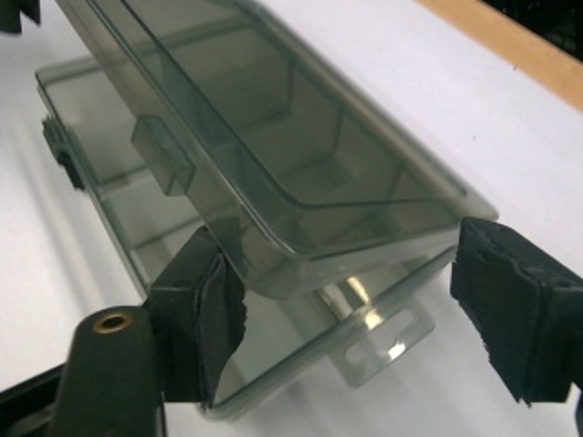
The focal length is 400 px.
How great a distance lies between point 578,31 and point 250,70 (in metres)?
1.70

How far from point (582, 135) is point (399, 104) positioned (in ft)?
0.42

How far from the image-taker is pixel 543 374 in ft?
0.23

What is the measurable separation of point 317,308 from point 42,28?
0.970ft

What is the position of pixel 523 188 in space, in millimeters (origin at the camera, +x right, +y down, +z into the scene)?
(143, -18, 234)

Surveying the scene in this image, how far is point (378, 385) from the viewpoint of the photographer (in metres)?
0.17

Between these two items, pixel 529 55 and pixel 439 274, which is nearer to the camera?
pixel 439 274

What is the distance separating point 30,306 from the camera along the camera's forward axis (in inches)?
7.17

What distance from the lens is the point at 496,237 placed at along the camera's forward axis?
0.08 m

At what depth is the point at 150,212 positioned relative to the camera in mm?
213

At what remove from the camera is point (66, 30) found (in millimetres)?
306

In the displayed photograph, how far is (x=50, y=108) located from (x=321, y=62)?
14.0 cm

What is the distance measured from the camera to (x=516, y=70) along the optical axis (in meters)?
0.30

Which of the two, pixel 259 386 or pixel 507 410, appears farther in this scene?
pixel 507 410

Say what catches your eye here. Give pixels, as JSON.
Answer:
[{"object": "raised lid", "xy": [268, 172]}]

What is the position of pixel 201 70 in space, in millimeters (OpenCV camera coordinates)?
(-50, -83, 224)

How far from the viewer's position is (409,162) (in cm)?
18.7

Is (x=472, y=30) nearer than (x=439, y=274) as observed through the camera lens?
No
